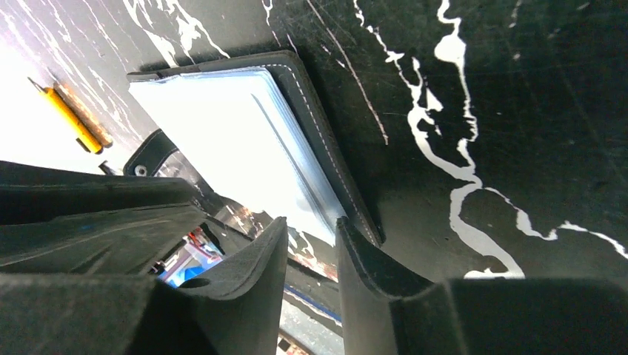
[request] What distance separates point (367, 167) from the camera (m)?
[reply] 0.124 m.
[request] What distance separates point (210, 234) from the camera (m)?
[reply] 0.447 m.
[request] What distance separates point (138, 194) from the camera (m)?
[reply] 0.156 m.
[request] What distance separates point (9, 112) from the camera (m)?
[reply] 0.553 m.
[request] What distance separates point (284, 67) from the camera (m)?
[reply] 0.104 m.
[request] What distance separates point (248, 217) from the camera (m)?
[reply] 0.272 m.
